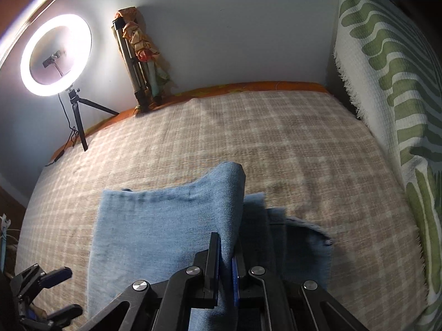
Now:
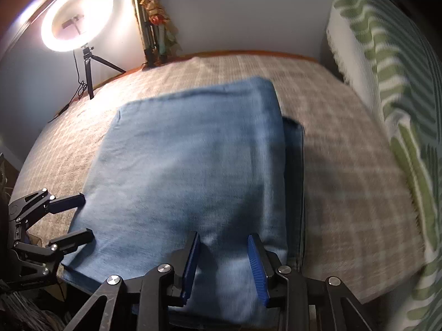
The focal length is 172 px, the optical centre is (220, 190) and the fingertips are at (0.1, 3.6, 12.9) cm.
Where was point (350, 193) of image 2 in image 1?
[365, 279]
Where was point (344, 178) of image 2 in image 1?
[362, 264]
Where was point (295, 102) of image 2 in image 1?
[315, 169]
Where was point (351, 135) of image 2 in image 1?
[372, 203]
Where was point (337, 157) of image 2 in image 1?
[358, 240]
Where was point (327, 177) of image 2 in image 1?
[347, 270]
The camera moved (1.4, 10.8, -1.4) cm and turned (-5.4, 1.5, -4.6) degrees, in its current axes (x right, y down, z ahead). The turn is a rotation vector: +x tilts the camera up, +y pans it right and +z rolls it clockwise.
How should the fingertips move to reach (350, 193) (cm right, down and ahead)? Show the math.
Same point in image 1: (365, 279)
Lens distortion: too large to triangulate
Depth ≈ 16.1 cm
Right of the camera ≈ 15.4 cm
Down from the camera ≈ 0.3 cm
From the fingertips = (right, down, depth) - fingertips = (15.4, 0.3, 16.1) - (0.1, 3.6, 12.9) = (15.3, -3.3, 3.2) cm
Between the fingers? no
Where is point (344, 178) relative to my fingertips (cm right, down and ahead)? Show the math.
Same point in image 1: (362, 264)
Lens distortion: too large to triangulate
Depth ≈ 17.1 cm
Right of the camera ≈ 15.2 cm
Down from the camera ≈ -1.5 cm
From the fingertips = (right, down, depth) - fingertips = (15.2, -1.5, 17.1) - (0.1, 3.6, 12.9) = (15.1, -5.1, 4.2) cm
Between the fingers? no
